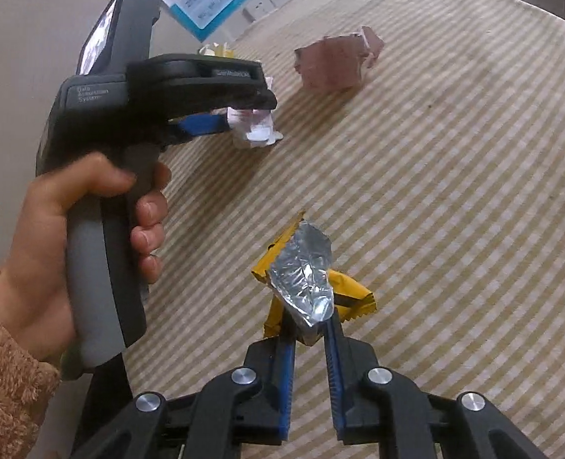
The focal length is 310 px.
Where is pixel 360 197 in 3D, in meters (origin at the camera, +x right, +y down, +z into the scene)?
(0.049, -0.020, 0.189)

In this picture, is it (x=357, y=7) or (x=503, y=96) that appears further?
(x=357, y=7)

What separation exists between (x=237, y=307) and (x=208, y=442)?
0.155m

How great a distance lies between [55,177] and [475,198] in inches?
8.72

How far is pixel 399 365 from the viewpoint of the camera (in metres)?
0.139

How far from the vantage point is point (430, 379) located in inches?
5.02

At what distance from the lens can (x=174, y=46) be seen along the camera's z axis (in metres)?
0.576

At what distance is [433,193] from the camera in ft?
0.540

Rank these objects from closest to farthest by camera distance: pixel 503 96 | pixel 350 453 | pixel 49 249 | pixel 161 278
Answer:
pixel 49 249 < pixel 350 453 < pixel 503 96 < pixel 161 278

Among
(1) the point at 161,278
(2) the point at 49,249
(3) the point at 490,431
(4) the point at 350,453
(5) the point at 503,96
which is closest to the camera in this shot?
(3) the point at 490,431

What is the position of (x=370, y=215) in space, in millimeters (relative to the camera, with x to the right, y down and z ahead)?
(53, -9, 181)

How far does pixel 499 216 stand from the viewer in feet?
0.454

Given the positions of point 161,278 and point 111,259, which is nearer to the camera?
point 111,259

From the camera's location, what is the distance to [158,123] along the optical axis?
0.142 m

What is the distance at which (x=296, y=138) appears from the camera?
23.7cm

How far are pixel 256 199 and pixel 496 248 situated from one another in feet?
0.557

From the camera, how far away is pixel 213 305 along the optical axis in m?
0.215

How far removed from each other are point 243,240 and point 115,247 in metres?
0.103

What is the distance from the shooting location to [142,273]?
0.484 feet

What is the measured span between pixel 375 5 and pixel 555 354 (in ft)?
1.188

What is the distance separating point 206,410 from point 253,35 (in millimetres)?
432

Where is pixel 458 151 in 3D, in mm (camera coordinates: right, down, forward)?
(110, -51, 164)
